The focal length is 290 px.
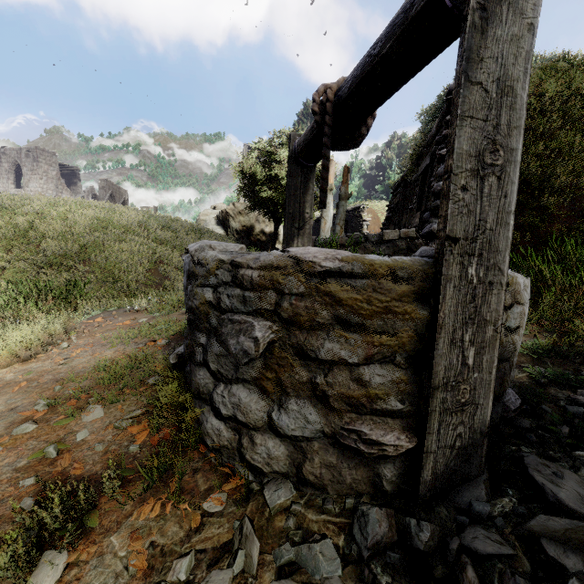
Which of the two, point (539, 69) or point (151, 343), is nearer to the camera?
point (151, 343)

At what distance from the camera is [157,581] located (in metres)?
0.88

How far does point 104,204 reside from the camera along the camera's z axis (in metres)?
9.88

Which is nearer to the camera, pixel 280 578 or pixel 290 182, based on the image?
pixel 280 578

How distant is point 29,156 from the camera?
2984 cm

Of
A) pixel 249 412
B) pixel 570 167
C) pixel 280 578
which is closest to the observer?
pixel 280 578

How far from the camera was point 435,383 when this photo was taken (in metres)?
1.00

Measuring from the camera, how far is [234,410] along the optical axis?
1235 mm

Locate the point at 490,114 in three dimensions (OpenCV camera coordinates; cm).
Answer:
(66, -59, 97)

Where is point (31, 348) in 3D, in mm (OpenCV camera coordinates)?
(-2696, 581, 3021)

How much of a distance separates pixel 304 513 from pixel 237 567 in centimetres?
27

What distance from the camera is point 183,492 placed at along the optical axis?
1.18 m

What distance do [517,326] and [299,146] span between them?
217 cm

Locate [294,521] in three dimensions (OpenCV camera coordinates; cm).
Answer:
(1, 79, 101)

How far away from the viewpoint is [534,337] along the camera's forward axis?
2318 mm

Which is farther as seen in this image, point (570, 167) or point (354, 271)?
point (570, 167)

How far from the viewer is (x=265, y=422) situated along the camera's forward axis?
1.17 metres

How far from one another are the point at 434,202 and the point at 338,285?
3.84 m

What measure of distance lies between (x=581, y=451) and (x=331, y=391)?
112 centimetres

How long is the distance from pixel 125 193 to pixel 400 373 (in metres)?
53.8

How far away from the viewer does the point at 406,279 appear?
1.03m

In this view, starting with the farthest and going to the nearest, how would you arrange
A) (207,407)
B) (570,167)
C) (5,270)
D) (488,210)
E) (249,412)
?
(5,270), (570,167), (207,407), (249,412), (488,210)

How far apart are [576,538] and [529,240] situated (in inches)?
150
